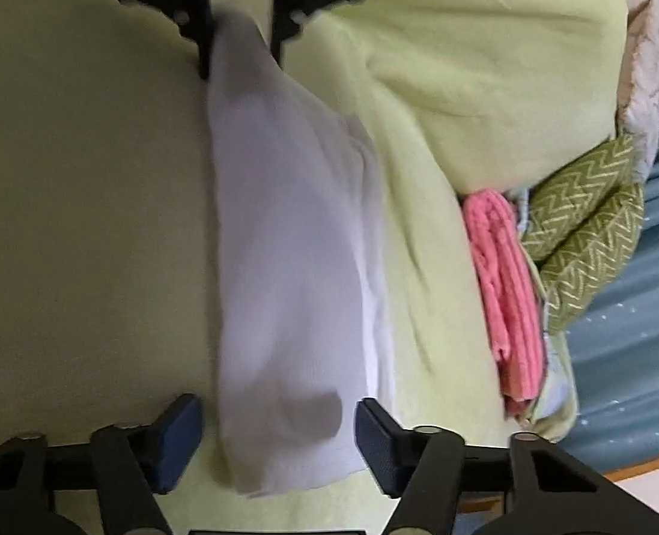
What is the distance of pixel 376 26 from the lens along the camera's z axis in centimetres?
46.6

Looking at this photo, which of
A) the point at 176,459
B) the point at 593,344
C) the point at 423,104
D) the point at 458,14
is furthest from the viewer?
the point at 593,344

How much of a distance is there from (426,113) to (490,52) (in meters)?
0.130

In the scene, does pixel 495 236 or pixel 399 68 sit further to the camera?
pixel 495 236

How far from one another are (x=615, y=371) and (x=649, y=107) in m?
0.823

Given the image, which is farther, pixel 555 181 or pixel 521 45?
pixel 555 181

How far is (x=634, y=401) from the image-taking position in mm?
1145

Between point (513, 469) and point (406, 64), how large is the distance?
53.5cm

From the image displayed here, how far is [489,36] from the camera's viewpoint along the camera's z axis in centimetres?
46.5

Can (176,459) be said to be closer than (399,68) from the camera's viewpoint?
Yes

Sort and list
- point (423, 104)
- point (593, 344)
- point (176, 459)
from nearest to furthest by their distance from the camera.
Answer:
point (176, 459) → point (423, 104) → point (593, 344)

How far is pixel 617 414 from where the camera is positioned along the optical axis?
1162mm

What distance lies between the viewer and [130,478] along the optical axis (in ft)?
0.220

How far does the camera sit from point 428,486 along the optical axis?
0.233 ft

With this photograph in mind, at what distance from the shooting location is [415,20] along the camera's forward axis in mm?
448

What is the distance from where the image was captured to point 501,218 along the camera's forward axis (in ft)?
2.678

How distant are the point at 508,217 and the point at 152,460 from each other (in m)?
0.836

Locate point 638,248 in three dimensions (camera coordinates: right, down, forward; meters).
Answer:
(1.012, -0.088, 1.226)

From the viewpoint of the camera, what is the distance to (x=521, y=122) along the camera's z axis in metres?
0.621

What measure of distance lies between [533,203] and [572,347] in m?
0.695

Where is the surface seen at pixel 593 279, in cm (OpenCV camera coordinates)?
(55.9, 1.2, 83.9)

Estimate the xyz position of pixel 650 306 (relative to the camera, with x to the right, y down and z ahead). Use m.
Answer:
(1.034, 0.094, 1.181)

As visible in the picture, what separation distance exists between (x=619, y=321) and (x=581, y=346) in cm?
15.1
